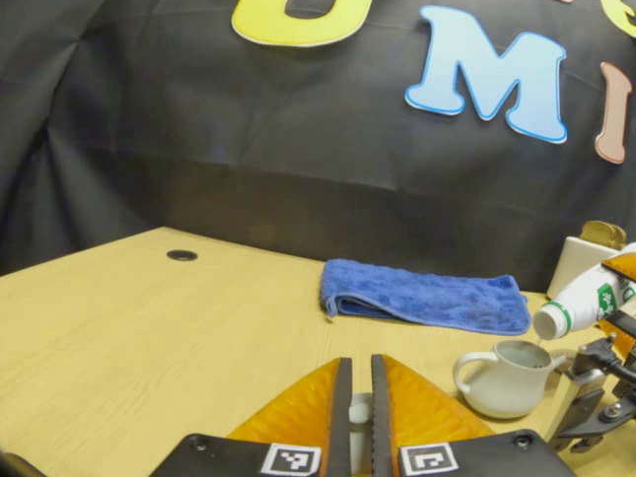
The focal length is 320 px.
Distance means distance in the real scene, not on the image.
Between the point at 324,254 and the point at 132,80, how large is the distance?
2.153ft

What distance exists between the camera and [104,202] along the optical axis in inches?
26.14

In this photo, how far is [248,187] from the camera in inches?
26.35

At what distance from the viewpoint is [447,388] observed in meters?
0.285

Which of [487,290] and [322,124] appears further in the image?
[322,124]

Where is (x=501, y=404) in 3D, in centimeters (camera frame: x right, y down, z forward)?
(15.8, 17.6, 21.5)

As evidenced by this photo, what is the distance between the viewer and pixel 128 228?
0.711 m

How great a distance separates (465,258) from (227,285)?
503mm

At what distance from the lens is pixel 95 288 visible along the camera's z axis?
0.364m

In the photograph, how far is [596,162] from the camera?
55.4 centimetres

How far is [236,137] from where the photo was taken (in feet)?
2.077

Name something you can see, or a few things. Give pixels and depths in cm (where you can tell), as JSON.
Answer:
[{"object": "white water bottle", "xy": [587, 303]}, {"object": "teapot lid", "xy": [361, 426]}, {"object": "folded blue towel", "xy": [425, 296], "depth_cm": 48.5}, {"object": "white teapot", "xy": [508, 380], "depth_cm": 21.8}, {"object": "white box", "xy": [579, 258], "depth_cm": 53.6}]

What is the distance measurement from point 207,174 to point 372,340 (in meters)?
0.516

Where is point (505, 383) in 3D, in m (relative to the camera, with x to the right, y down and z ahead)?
(0.159, 0.151, 0.219)

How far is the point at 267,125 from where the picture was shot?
0.627m

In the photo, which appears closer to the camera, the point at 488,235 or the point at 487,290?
the point at 487,290

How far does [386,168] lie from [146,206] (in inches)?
22.57
